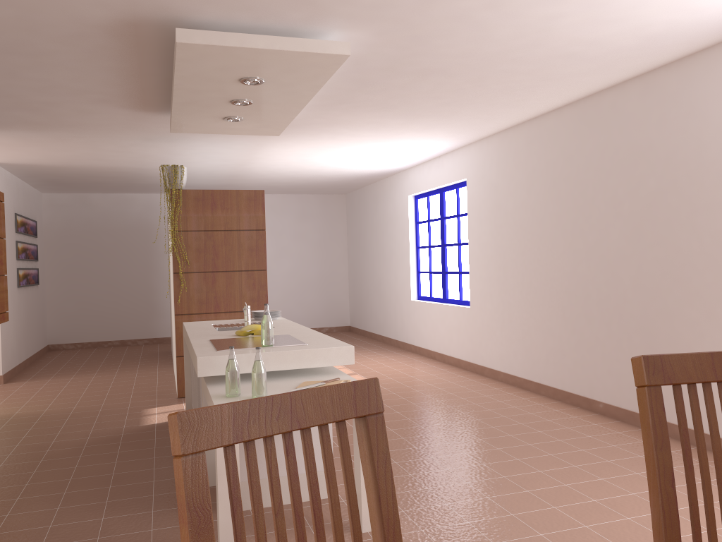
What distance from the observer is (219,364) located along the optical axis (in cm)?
315

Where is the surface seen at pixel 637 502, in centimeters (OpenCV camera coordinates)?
(138, 116, 313)

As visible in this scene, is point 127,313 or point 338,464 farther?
point 127,313

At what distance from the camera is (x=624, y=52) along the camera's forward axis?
153 inches

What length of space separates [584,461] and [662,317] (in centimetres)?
120

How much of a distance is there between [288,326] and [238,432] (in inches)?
147

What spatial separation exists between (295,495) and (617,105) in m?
4.50

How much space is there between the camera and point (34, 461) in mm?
4120

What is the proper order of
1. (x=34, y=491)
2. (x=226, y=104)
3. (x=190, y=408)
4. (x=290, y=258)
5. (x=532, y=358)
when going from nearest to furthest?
1. (x=34, y=491)
2. (x=226, y=104)
3. (x=190, y=408)
4. (x=532, y=358)
5. (x=290, y=258)

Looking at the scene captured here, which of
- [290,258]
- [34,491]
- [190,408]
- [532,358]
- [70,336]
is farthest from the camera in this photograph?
[290,258]

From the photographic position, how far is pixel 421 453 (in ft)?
13.3

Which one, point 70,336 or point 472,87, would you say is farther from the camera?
point 70,336

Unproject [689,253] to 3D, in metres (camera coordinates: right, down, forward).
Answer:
(2.12, -0.12, 4.03)

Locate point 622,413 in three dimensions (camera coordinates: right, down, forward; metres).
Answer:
(1.95, 1.06, 4.67)

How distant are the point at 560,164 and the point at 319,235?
254 inches

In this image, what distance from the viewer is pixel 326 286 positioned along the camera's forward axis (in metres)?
11.3

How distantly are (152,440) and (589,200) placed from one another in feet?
12.5

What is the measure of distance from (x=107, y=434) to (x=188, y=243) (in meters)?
1.98

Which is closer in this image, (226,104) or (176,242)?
(226,104)

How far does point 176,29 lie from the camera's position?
10.1 feet

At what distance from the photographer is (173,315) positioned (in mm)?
6448

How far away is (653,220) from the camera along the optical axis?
14.2 ft

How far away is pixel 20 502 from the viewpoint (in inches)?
134
